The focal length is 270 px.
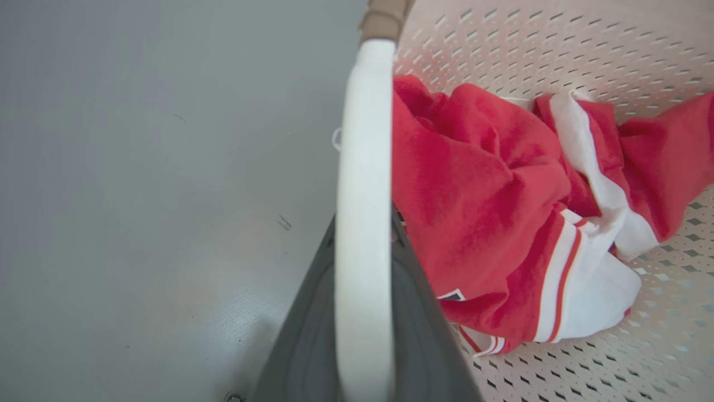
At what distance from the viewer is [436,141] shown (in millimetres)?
120

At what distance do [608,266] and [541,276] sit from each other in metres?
0.09

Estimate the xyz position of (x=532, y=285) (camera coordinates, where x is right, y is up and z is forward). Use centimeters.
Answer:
(10.2, -5.4, 15.4)

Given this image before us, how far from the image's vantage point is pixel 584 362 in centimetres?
19.1

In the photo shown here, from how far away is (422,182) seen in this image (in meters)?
0.12

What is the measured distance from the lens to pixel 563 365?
0.628 feet

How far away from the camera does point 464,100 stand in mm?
139

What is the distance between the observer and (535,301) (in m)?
0.16

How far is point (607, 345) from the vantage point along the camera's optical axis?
0.20 m

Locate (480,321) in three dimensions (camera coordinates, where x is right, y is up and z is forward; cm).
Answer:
(7.1, -7.4, 15.4)

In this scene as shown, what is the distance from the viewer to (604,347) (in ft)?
0.64

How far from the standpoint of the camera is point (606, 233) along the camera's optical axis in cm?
17.3

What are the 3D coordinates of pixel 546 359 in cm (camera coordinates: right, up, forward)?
(14.3, -12.5, 19.7)
